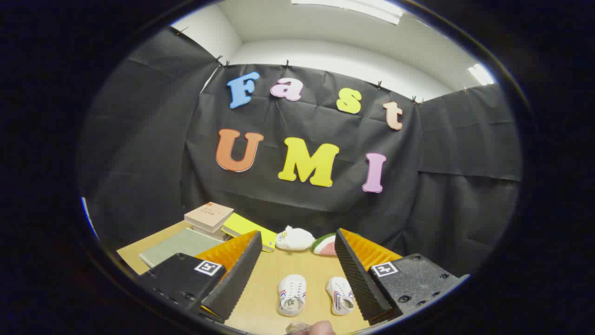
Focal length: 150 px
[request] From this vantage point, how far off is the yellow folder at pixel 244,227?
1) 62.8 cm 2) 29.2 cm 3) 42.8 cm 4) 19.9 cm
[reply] 1)
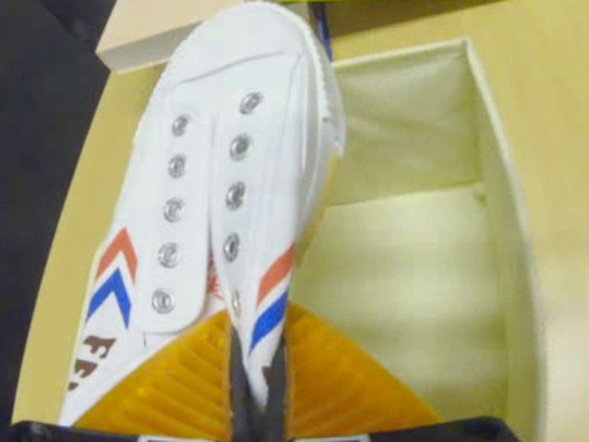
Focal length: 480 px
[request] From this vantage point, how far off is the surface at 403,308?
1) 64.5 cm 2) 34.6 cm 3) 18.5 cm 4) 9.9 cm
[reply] 2)
